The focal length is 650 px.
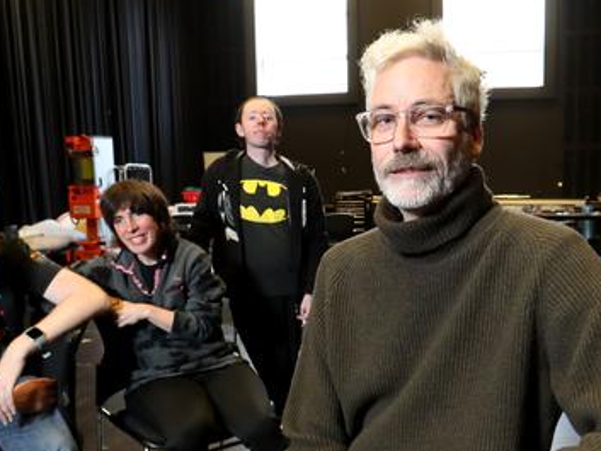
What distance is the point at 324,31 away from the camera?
1064cm

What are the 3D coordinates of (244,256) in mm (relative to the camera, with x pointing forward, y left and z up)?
(3132, 268, -151)

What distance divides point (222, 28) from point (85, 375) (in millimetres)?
8030

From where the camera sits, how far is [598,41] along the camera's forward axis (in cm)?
978

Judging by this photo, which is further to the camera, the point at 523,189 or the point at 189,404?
the point at 523,189

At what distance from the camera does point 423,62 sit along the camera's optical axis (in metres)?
1.16

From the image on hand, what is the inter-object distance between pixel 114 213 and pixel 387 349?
1.45 m

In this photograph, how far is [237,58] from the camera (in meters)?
11.1

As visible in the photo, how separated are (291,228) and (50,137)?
583cm

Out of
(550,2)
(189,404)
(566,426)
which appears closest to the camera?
(566,426)

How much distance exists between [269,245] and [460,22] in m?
8.12

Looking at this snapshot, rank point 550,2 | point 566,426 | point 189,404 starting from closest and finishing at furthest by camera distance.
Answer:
point 566,426, point 189,404, point 550,2

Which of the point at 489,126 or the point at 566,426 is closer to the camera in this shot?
the point at 566,426

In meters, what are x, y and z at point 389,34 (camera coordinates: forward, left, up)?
(1.18, -0.16, 0.34)

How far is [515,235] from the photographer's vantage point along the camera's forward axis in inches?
42.1

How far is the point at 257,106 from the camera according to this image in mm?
3062

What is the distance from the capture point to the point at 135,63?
32.5 feet

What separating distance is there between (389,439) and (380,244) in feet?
1.16

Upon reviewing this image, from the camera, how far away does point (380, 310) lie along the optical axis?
1.14 m

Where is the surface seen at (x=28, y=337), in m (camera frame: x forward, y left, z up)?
(1.85, 0.77, -0.32)

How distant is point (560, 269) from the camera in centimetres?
100

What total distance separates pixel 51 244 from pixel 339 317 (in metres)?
3.66

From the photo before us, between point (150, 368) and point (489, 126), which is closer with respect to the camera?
point (150, 368)
